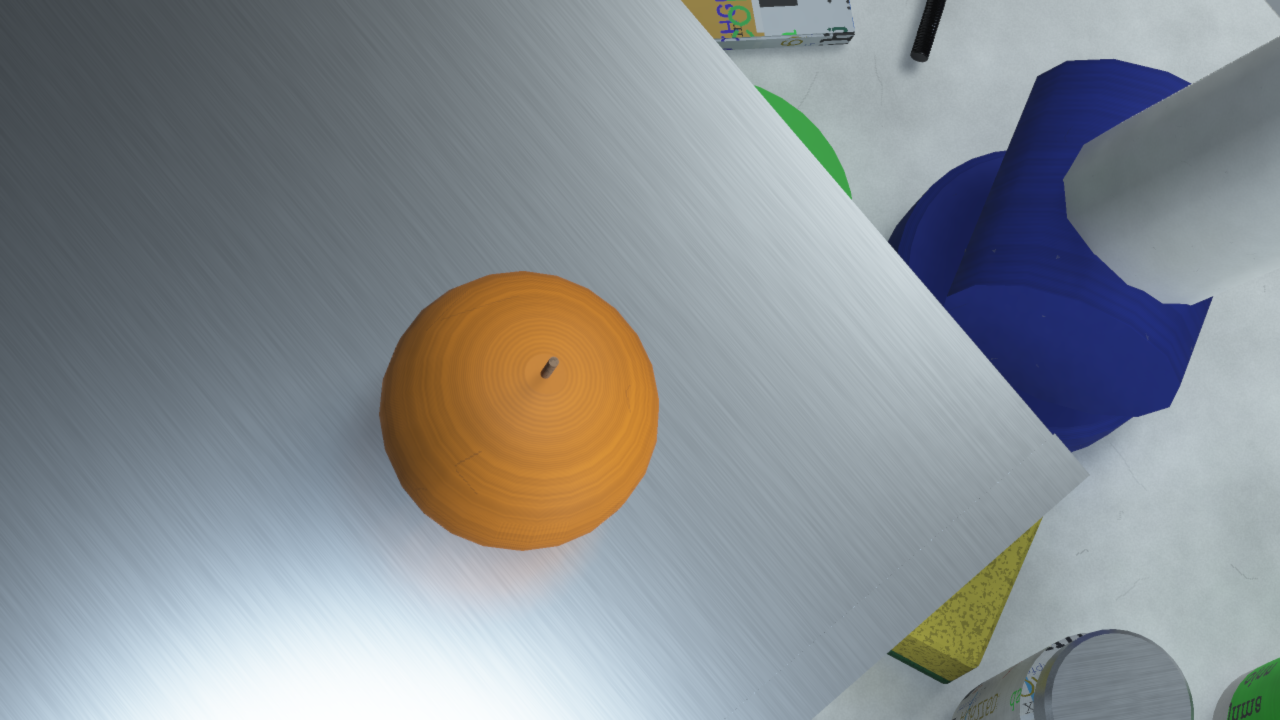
What's the z-distance of the spot at (919, 206) from the camera?
A) 173.7 cm B) 407.2 cm C) 113.4 cm D) 265.9 cm
C
Next: the spot at (981, 339) or the spot at (357, 70), which is closer to the camera?
A) the spot at (357, 70) B) the spot at (981, 339)
A
dist the spot at (357, 70) to the spot at (132, 626)?
A) 3.7 cm B) 1.8 cm C) 7.8 cm D) 16.5 cm
D
the depth at the spot at (132, 626)?
A) 71.7 cm B) 132.4 cm
A
How far off is the spot at (197, 718) from whoever took this picture?
A) 38.4 cm B) 71.4 cm C) 132.5 cm
B
